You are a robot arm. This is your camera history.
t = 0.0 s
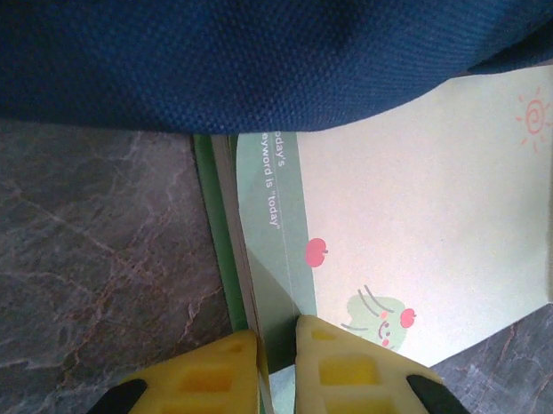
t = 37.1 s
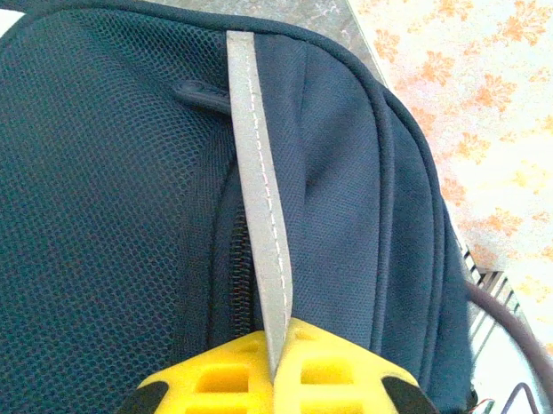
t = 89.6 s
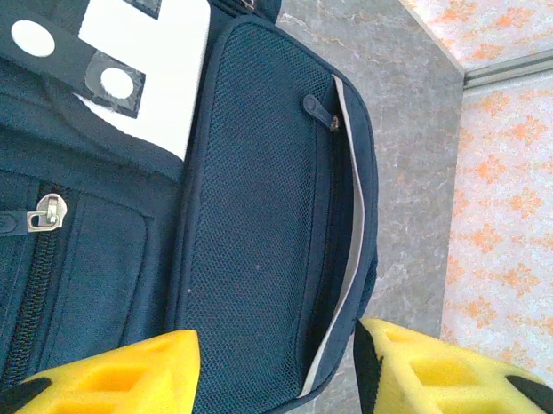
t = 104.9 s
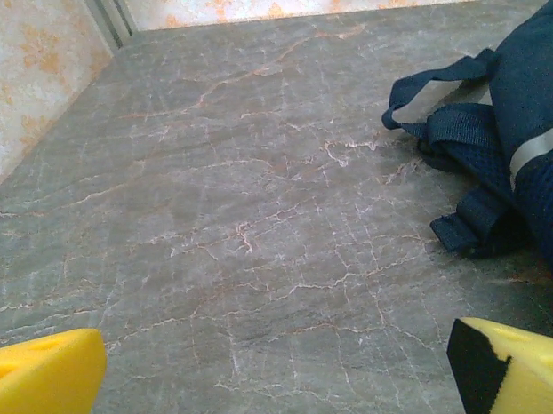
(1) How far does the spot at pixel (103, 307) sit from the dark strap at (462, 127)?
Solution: 8.9 inches.
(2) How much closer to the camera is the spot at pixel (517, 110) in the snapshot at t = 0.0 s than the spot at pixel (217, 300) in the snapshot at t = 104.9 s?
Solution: 3.0 inches.
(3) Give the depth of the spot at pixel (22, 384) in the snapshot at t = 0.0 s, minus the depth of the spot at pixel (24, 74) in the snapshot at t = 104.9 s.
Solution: -11.1 inches.
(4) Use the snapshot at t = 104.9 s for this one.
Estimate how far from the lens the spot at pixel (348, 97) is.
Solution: 11.1 inches.
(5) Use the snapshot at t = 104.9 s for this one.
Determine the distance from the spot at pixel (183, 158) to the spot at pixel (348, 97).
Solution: 5.5 inches.
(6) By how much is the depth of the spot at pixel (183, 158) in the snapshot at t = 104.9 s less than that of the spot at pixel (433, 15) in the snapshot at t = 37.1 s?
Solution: 9.7 inches.
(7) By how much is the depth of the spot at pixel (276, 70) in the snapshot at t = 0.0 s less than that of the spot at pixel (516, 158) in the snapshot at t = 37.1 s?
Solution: 18.4 inches.
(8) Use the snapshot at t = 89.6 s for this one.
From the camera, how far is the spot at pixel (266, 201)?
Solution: 8.6 inches.
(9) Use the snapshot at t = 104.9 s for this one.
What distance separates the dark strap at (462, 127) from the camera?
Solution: 7.6 inches.
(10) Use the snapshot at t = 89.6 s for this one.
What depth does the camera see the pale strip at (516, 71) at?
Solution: 27.0 inches.
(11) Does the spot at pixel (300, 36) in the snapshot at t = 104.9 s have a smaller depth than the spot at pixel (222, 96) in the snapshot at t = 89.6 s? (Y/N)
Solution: N.
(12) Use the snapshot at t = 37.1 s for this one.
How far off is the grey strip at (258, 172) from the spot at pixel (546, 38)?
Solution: 20.8 inches.
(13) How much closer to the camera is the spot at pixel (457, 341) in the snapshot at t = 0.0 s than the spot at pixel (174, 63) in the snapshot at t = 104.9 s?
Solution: 9.8 inches.
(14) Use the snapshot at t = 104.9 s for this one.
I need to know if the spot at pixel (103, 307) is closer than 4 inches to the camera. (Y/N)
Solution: N.
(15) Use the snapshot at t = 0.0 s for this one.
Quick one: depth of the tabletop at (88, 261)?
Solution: 2.9 inches.
